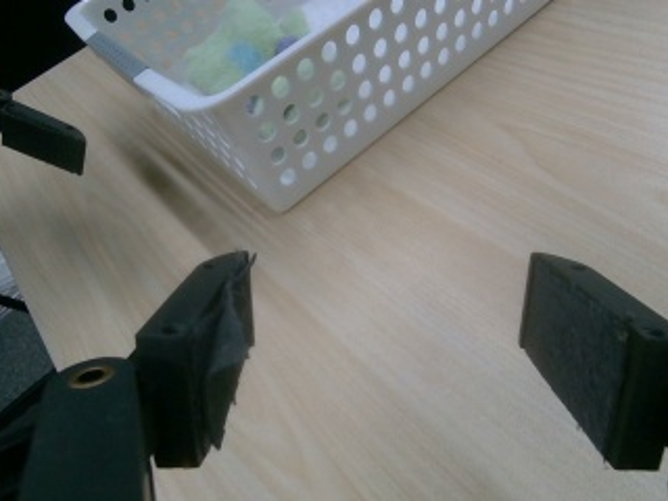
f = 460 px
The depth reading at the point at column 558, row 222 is twenty centimetres.
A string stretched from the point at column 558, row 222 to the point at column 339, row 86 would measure twelve centimetres.
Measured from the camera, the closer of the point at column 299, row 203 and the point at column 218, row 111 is the point at column 218, row 111.
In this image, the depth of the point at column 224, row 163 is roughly twenty-seven centimetres.
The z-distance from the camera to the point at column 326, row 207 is twenty-five centimetres.
